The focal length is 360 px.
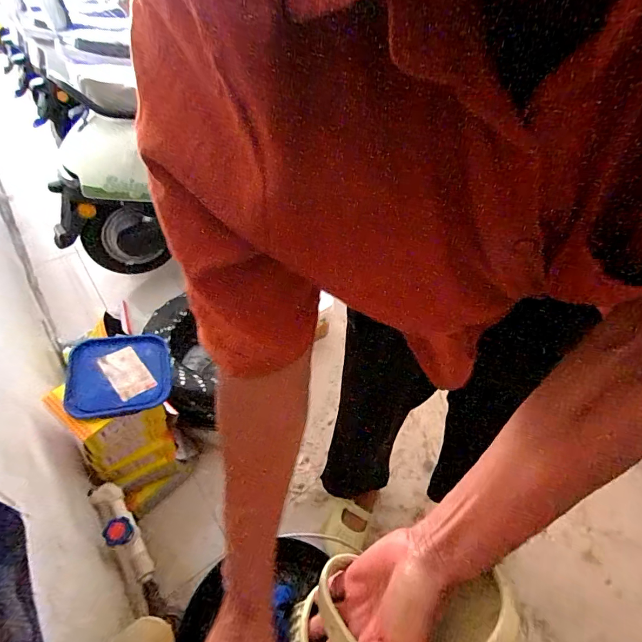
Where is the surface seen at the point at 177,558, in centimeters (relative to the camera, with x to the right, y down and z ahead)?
(-38.5, 63.8, 97.7)

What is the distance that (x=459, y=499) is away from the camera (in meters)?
0.290

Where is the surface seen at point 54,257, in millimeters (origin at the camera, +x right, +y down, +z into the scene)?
(-1578, -376, 2155)

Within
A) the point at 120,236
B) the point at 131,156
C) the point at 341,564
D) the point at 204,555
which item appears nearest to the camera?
the point at 341,564

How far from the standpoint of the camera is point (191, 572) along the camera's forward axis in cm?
96.3

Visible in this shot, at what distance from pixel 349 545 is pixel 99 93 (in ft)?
4.853

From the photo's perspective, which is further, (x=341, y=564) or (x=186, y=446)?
(x=186, y=446)

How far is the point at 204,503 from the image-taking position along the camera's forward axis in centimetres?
106.4

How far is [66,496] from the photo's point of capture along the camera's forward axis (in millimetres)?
747

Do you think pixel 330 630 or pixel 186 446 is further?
pixel 186 446

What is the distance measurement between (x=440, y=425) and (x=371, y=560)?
38.22 inches

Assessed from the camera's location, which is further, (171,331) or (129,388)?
(171,331)

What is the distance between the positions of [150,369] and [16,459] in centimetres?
27.4

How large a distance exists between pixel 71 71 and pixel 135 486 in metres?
1.888

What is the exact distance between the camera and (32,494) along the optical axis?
62.2cm

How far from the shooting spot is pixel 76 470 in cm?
82.1

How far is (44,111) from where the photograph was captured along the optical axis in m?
2.153

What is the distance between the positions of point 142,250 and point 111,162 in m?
0.382

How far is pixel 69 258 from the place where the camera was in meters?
2.385

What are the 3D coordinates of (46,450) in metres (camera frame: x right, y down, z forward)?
(-0.551, 0.261, 0.730)

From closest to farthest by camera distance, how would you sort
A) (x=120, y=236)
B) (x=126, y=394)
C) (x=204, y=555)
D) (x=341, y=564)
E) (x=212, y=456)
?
(x=341, y=564) → (x=126, y=394) → (x=204, y=555) → (x=212, y=456) → (x=120, y=236)

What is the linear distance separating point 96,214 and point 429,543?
1.467 meters

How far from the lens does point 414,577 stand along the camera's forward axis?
27.1 centimetres
